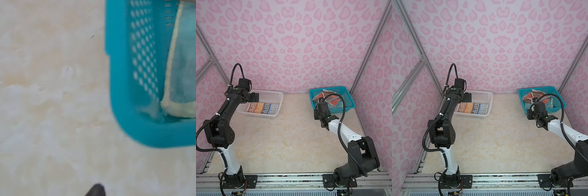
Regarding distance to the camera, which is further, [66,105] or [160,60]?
[66,105]

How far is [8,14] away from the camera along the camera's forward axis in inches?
12.92

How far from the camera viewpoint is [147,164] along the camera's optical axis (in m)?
0.24

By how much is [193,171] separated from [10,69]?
0.23 meters

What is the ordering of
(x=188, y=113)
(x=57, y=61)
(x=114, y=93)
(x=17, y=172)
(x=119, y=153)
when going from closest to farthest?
(x=114, y=93) < (x=188, y=113) < (x=119, y=153) < (x=17, y=172) < (x=57, y=61)

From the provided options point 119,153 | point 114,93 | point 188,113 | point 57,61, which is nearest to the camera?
point 114,93

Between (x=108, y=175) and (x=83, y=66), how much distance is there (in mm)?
115

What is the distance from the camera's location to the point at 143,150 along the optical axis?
0.787 ft

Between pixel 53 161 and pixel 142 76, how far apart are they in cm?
12.8

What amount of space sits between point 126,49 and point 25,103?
0.528 ft

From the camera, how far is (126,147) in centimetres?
24.5

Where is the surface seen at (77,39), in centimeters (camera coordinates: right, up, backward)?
(-2.3, 6.7, -29.5)

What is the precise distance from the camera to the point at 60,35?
30.2 cm

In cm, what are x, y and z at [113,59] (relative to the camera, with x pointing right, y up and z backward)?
(1.1, 2.4, -15.9)

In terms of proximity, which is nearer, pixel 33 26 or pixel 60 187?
pixel 60 187

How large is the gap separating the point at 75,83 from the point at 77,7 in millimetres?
100

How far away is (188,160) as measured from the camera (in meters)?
0.23

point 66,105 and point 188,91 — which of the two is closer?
point 188,91

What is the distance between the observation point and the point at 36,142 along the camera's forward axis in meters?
0.27

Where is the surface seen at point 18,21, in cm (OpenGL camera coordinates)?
(-9.4, 9.2, -32.2)

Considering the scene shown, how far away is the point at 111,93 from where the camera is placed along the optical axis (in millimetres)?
153

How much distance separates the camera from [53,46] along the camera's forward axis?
29.9 cm

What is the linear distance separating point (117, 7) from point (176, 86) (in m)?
0.11
